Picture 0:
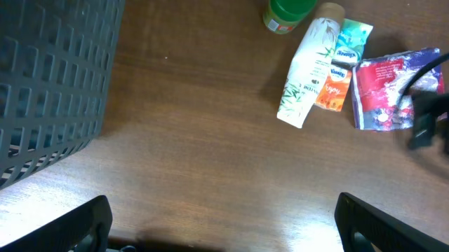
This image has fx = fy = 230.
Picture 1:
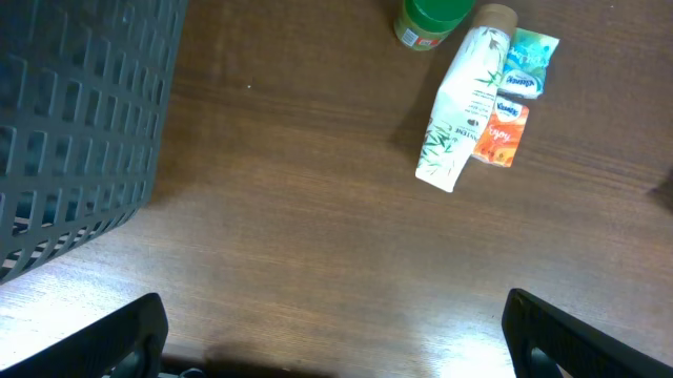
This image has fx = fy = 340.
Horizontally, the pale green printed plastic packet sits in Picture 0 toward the right.
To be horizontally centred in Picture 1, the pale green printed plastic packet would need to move left.
